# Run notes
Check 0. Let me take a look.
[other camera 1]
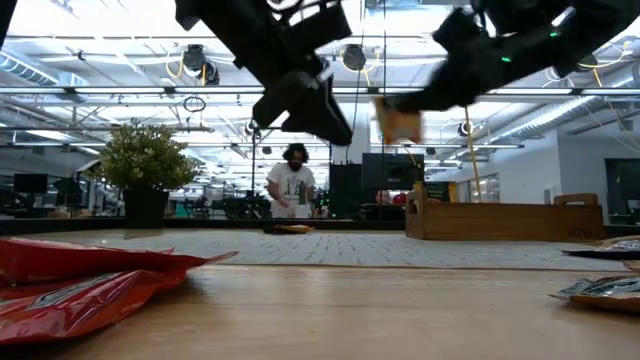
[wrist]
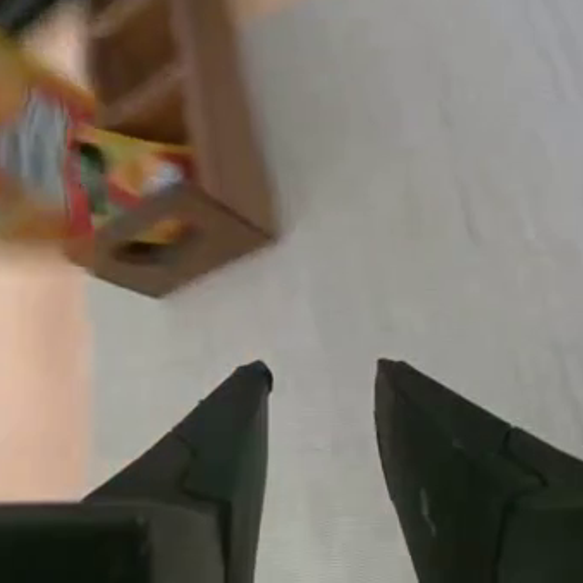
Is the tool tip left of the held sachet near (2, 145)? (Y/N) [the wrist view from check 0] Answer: N
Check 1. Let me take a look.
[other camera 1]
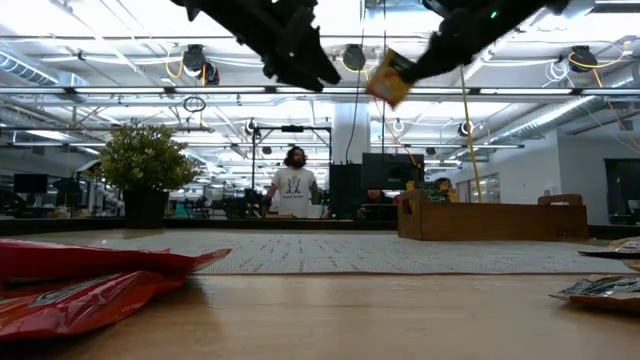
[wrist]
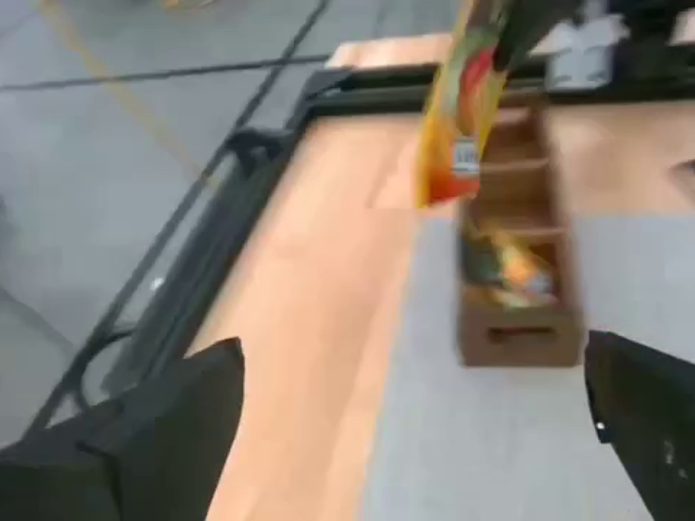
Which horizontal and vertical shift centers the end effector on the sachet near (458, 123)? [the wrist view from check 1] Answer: Right by 1 inch, then up by 2 inches
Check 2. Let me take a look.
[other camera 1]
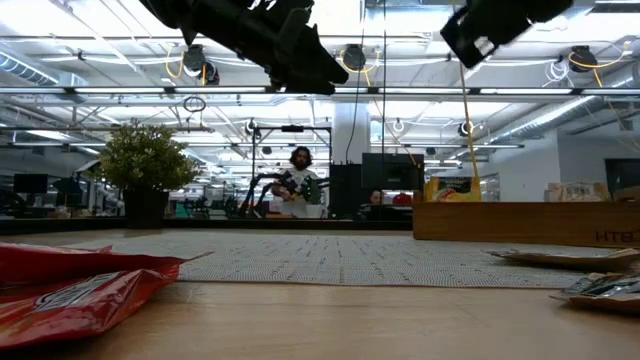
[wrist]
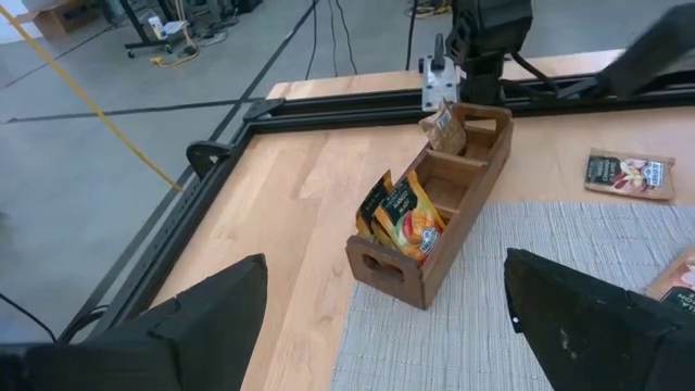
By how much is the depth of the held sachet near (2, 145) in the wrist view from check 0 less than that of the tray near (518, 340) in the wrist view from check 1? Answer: 6 inches
